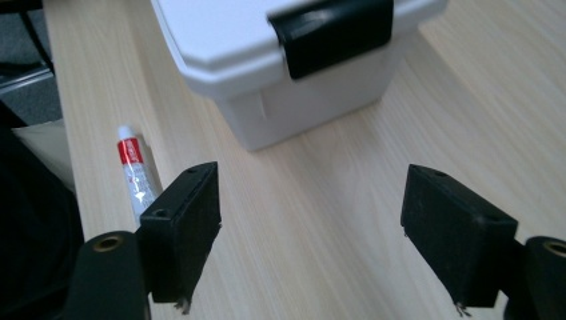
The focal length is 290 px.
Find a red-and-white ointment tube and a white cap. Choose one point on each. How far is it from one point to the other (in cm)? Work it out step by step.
Red-and-white ointment tube: at (140, 182), depth ~ 26.3 cm
White cap: at (124, 130), depth ~ 28.3 cm
Difference in the image plane ~ 5.6 cm
Depth difference = 28.3 - 26.3 = 2.0 cm
Straight-line distance = sqrt(difference in the image plane**2 + depth difference**2) = sqrt(5.6**2 + 2.0**2) = 5.9 cm
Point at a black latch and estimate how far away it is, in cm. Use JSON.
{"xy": [329, 30], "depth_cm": 15.5}
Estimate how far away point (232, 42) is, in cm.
15.1
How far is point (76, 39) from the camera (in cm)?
35.4
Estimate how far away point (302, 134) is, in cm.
29.0
